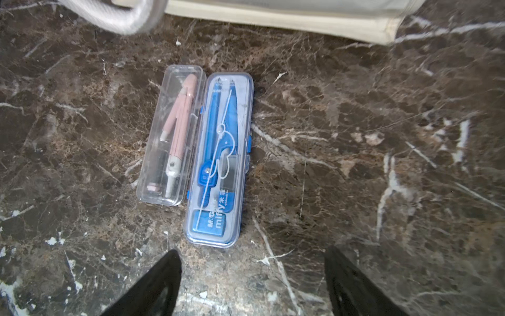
Exceeds 90 millimeters in width: the blue plastic compass-set case?
Options: No | Yes
=> No
Next: overall length of the blue plastic compass-set case.
Options: 72 millimeters | 157 millimeters
=> 157 millimeters
Camera distance of the blue plastic compass-set case?
Options: 163 millimeters | 108 millimeters
=> 163 millimeters
What's the distance between the blue plastic compass-set case at (218,161) and the dark marble worktop at (355,163)?
Options: 126 millimeters | 268 millimeters
=> 126 millimeters
